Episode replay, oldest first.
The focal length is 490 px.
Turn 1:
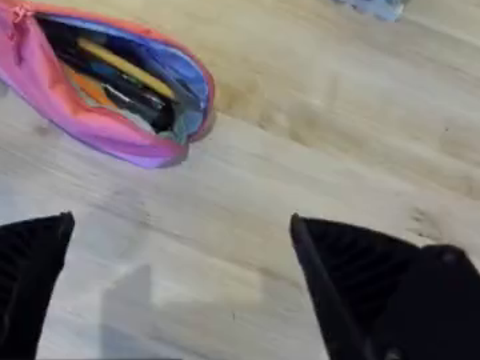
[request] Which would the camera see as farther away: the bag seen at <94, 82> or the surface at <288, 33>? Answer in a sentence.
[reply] The surface at <288, 33> is further away.
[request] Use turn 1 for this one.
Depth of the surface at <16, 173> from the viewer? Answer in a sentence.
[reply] It's 43.8 cm away.
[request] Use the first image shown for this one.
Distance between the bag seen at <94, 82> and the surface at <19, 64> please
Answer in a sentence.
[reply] The distance is about 6.7 cm.
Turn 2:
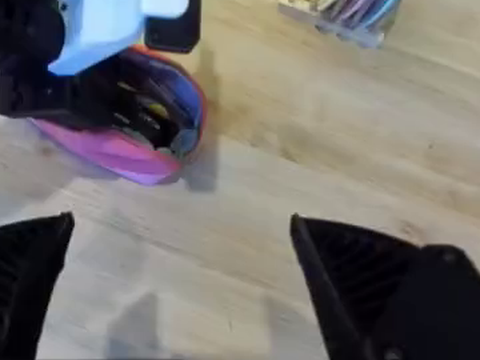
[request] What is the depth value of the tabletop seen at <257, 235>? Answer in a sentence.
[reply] It's roughly 49.5 cm from the lens.
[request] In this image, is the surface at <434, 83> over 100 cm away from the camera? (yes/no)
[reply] No
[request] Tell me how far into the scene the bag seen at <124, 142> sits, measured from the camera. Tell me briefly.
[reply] Somewhere near 44.7 cm.
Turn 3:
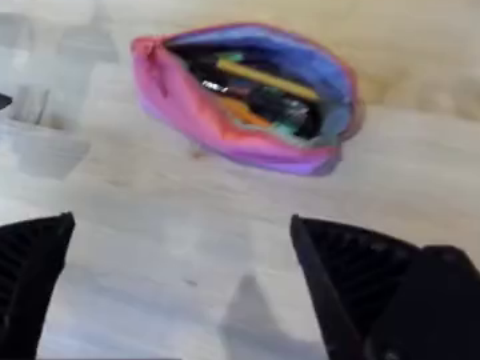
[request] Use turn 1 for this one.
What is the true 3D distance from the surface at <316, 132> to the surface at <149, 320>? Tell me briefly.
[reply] Close to 24.7 cm.
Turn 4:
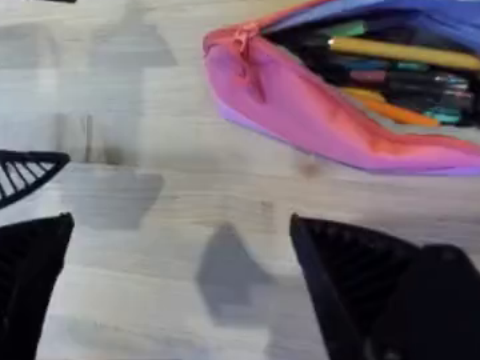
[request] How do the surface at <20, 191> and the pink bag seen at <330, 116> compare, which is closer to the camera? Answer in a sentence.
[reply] It's the surface at <20, 191>.
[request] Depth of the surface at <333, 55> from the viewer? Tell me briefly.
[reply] About 35.2 cm.
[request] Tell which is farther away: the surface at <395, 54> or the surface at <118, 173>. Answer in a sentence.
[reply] I'd go with the surface at <118, 173>.
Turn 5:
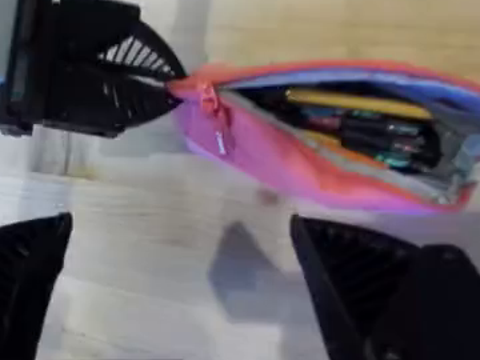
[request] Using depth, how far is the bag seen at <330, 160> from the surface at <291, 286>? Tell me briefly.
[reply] About 11.2 cm, straight-line.
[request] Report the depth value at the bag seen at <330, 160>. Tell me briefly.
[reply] 33.1 cm from the camera.
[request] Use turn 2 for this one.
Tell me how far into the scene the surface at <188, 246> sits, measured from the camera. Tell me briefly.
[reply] Around 47.8 cm.
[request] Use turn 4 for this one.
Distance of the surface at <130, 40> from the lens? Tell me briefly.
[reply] Approximately 43.9 cm.
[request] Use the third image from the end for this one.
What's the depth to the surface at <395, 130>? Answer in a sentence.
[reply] It's about 47.7 cm away.
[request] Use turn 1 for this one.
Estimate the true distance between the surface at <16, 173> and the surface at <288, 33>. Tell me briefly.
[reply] Straight line: 31.4 cm.
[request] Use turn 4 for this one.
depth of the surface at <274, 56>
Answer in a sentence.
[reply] I'd estimate 31.0 cm.
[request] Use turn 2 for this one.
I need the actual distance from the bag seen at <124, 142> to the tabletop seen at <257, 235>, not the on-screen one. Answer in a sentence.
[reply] I'd say 16.2 cm.
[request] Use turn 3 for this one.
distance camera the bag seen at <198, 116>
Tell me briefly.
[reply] Somewhere near 43.5 cm.
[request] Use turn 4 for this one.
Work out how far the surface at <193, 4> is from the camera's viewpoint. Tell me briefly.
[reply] 42.9 cm or so.
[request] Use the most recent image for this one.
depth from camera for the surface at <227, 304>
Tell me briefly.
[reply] Close to 39.6 cm.
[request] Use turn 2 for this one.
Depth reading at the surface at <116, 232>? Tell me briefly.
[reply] 46.9 cm from the camera.
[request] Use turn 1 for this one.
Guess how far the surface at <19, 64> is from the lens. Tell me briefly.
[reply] Roughly 41.5 cm.
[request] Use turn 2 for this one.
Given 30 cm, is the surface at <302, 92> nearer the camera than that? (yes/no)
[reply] No
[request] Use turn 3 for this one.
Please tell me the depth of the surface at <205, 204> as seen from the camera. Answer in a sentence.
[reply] Its depth is about 48.5 cm.
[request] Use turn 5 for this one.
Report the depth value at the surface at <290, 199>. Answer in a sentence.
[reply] That's 39.8 cm.
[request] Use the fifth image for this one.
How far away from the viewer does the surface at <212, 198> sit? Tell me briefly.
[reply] Looks like 41.3 cm.
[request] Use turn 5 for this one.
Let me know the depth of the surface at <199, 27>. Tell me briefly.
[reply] Close to 44.1 cm.
